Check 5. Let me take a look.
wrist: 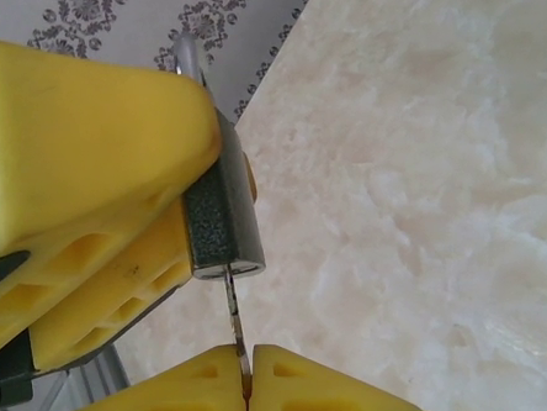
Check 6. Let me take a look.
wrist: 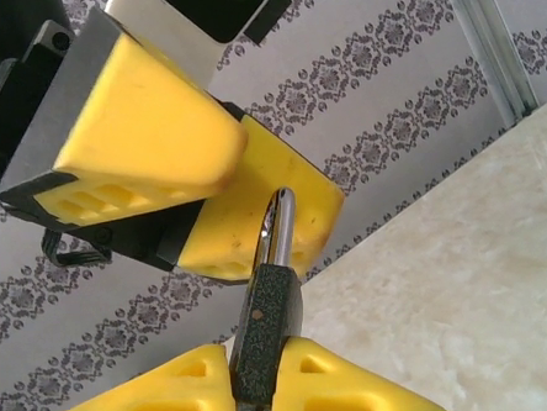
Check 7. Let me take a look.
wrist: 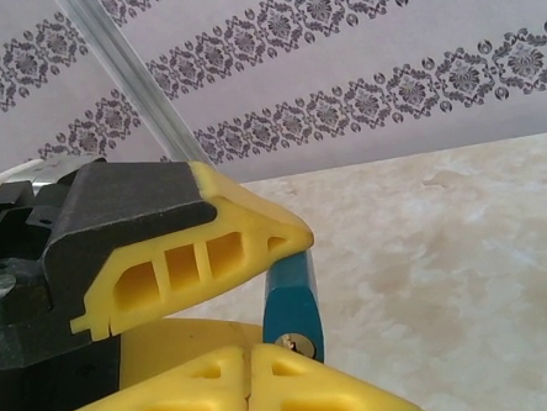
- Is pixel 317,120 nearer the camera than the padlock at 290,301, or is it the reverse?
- The padlock at 290,301 is closer.
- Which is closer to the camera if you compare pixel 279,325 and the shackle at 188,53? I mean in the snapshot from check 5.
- That would be the shackle at 188,53.
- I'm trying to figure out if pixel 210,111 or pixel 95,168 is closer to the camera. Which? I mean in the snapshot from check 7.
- Closer: pixel 95,168
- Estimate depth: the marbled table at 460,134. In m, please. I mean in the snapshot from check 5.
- It's about 0.365 meters away.
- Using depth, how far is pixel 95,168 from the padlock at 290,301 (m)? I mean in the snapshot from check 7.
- approx 0.068 meters
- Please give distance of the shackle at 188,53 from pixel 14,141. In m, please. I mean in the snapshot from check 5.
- Roughly 0.039 meters in a straight line.
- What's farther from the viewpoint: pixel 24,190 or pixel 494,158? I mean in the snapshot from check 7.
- It's pixel 494,158.
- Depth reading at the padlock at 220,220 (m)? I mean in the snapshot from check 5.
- The camera is 0.080 meters from the padlock at 220,220.
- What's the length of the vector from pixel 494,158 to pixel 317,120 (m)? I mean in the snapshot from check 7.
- They're about 0.235 meters apart.
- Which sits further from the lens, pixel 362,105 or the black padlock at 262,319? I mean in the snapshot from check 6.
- I'd go with pixel 362,105.
